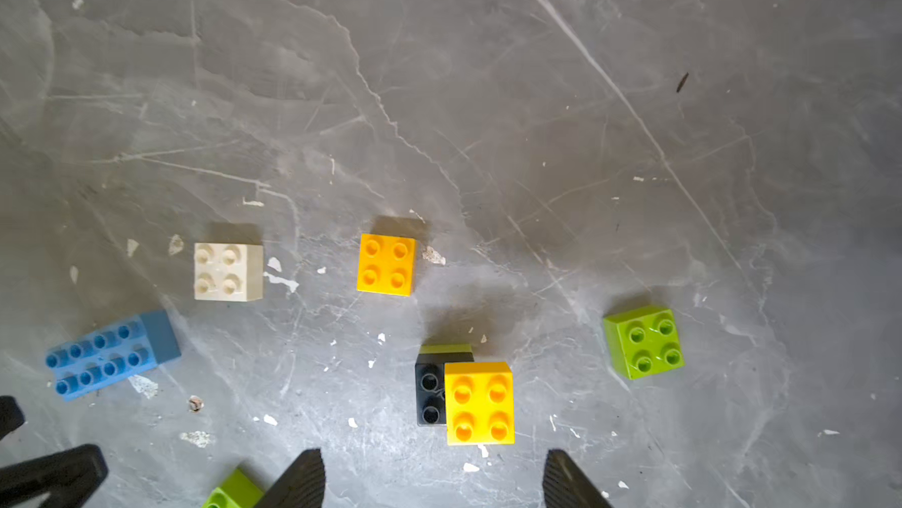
how far do I still have to push forward to be even with the single yellow brick located at (385,265)
Answer:
11.5 centimeters.
The long blue brick located at (110,353) sideways from the fingers: how far?
Answer:
19.4 centimeters to the left.
What's the lateral misalignment of the white brick located at (227,272) relative to the jaws?
Answer:
12.0 centimeters to the left.
